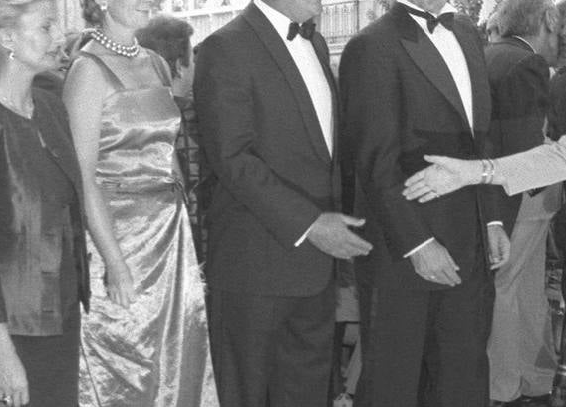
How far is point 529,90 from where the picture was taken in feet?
13.6

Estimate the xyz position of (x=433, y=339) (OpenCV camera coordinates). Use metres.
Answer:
(0.46, 0.42, 3.56)

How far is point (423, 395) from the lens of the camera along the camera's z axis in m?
3.81

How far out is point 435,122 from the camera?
3.42 meters

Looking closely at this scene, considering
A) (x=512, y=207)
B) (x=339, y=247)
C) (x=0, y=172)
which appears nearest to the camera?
(x=0, y=172)

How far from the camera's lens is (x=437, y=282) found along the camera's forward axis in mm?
3350

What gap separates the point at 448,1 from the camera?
11.6ft

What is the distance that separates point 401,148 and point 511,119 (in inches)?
32.4

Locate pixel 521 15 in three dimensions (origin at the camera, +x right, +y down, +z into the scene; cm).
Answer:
(92, -72, 458)

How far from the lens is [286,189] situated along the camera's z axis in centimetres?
322

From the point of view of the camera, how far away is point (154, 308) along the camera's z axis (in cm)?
326

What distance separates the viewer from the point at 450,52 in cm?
353

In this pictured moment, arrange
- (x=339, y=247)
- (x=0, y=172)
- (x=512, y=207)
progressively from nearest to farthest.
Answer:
(x=0, y=172), (x=339, y=247), (x=512, y=207)

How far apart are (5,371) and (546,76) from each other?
242 cm

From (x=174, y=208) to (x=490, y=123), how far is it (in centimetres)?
122

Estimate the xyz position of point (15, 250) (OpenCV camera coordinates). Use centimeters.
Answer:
(-63, 11, 266)

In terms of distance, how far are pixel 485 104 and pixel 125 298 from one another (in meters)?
1.26

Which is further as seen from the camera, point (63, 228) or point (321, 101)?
point (321, 101)

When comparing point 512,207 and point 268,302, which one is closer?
point 268,302

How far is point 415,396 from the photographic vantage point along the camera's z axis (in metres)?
3.51

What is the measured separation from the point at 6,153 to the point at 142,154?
61 cm

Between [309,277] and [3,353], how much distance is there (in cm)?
102

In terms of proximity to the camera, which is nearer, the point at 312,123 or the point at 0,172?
the point at 0,172
